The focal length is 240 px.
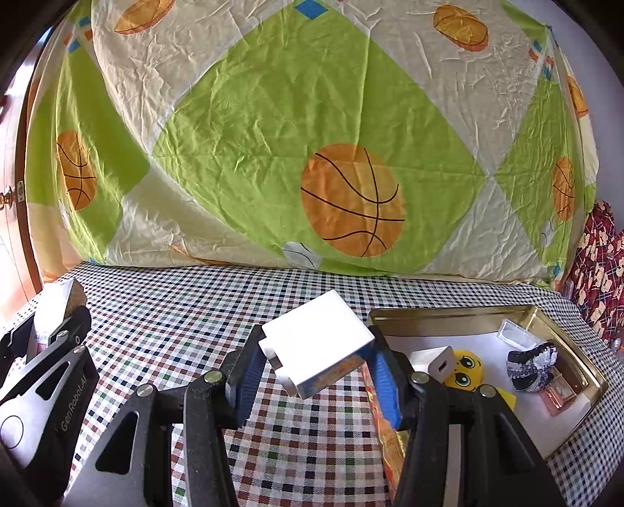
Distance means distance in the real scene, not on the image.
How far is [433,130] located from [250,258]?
350mm

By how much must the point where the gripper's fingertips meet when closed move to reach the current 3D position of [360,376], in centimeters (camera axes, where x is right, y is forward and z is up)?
(4.3, 8.1, -6.7)

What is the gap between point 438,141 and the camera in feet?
0.931

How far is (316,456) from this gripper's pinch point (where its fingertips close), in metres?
0.097

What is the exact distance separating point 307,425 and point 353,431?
0.036 metres

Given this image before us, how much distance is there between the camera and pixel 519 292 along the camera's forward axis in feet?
1.212

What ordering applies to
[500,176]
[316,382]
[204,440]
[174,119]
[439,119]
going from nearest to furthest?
[204,440]
[316,382]
[174,119]
[439,119]
[500,176]

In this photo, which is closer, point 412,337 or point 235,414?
point 235,414

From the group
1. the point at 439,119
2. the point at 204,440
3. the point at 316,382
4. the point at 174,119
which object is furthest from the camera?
the point at 439,119

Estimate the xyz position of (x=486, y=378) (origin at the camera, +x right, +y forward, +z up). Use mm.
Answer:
(185, 189, -119)

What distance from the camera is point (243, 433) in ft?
0.469

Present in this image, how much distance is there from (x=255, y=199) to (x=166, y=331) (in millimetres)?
205

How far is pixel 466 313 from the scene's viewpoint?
0.239m

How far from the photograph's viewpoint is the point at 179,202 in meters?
0.322

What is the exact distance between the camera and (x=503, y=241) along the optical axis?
35.6 centimetres

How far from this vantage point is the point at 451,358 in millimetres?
162

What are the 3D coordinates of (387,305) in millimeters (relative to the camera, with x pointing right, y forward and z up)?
(104, 328, -52)

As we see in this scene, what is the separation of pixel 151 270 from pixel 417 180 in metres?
0.462

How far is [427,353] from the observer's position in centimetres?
17.5

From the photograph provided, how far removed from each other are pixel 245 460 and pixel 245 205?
0.299 meters

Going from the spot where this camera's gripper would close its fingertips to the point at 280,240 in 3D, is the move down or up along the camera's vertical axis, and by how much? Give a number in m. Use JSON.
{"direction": "up", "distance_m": 0.078}

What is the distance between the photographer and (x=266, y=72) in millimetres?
232

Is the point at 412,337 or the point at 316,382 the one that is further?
the point at 412,337

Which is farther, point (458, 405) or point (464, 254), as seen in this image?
point (464, 254)

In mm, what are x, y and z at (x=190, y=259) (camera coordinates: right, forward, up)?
(-211, 371, 15)

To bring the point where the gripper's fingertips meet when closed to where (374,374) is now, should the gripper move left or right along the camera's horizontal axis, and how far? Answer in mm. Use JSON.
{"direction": "right", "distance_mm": 24}

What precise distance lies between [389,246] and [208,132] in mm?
306
